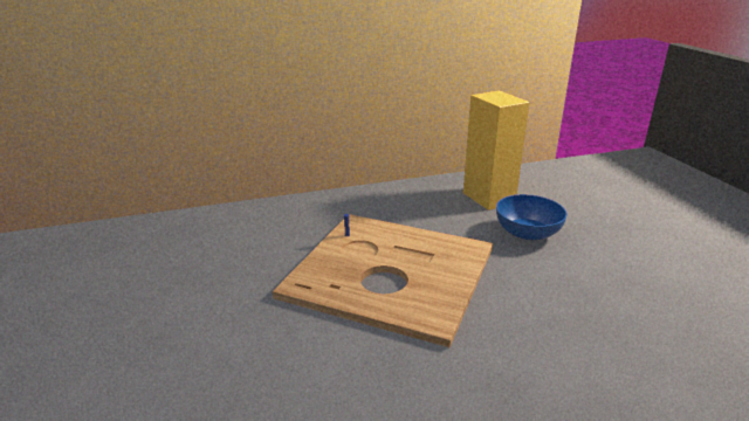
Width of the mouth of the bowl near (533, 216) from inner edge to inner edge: 8.1cm
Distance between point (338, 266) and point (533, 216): 27.0cm
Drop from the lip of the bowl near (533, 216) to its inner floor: 2.7cm
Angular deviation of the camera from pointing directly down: 62 deg
